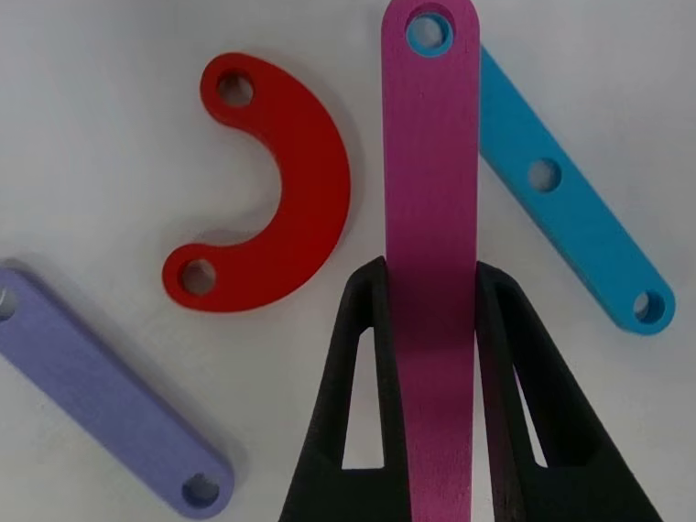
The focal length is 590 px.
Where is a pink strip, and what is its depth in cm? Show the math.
Location: (429, 209)
Edge pixels: (388, 275), (475, 275)
Size in the image = 475 - 388 = 87 px
Real size ≈ 1.8 cm
Depth = focal length × real size / size in the image = 590 × 1.8 / 87 = 12.2 cm
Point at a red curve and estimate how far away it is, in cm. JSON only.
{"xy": [314, 189], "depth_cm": 15.9}
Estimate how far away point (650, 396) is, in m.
0.184
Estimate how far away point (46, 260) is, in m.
0.158
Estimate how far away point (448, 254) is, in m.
0.122
